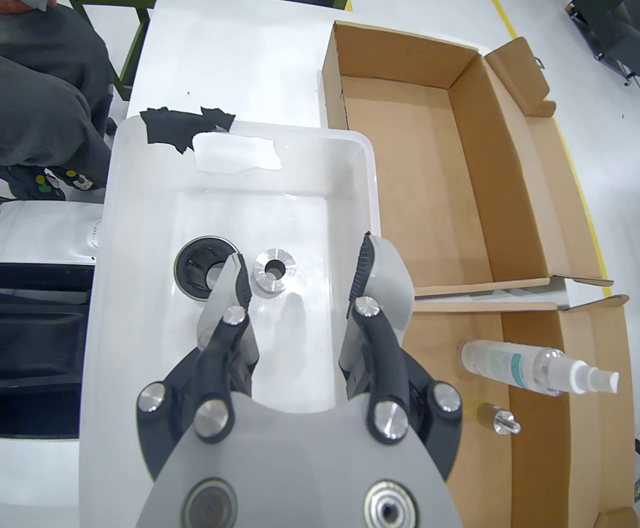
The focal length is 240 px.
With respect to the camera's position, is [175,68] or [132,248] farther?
[175,68]

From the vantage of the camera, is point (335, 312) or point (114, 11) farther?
point (114, 11)

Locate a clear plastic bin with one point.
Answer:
[151,150]

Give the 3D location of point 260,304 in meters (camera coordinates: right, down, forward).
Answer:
(-0.053, 0.052, 0.252)

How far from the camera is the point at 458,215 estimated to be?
0.311 meters

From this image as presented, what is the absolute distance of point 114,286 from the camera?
161mm

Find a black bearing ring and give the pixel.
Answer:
[202,266]

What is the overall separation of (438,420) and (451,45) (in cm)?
42.2

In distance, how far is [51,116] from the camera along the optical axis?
0.373m

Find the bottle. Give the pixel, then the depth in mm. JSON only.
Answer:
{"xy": [515, 366], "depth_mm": 202}

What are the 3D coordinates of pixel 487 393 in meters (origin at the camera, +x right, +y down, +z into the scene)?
(0.210, 0.164, 0.266)

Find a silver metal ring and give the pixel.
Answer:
(275, 270)

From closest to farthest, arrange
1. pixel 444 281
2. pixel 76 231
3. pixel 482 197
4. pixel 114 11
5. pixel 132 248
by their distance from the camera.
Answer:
pixel 132 248, pixel 444 281, pixel 482 197, pixel 76 231, pixel 114 11

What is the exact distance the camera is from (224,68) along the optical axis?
0.307 metres

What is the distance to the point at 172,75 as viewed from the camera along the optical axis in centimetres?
29.2

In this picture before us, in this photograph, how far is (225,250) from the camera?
0.192 metres

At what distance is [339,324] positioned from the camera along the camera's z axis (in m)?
0.254

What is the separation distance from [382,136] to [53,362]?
0.743m

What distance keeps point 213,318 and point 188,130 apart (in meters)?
0.161

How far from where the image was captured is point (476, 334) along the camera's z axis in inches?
10.99

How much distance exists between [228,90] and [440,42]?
11.09 inches
